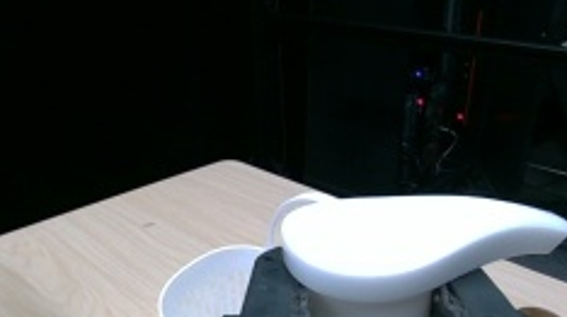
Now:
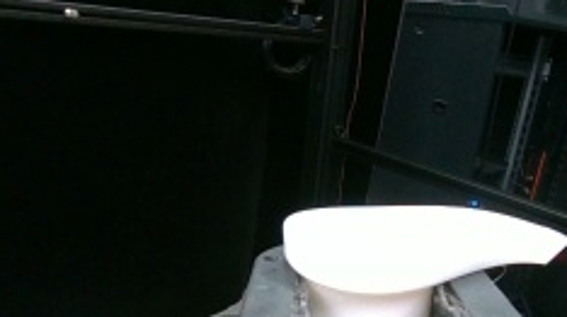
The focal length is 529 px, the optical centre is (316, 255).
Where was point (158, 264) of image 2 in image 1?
[107, 168]
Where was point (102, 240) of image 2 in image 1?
[43, 146]
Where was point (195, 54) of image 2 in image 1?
out of view
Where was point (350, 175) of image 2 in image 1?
[287, 48]
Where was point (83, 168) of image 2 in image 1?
[5, 66]
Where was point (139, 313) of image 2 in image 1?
hidden
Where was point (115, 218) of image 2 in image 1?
[51, 121]
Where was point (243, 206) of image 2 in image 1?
[184, 100]
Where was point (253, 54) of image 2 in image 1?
out of view
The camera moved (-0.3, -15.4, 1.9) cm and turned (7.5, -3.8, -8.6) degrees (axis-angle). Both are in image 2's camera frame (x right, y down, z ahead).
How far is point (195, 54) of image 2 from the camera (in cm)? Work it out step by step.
Same point in image 1: out of view, so can't triangulate
Estimated depth ≈ 134.4 cm
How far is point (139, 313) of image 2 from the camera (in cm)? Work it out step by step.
Same point in image 1: hidden, so can't triangulate
Estimated depth ≈ 154.5 cm
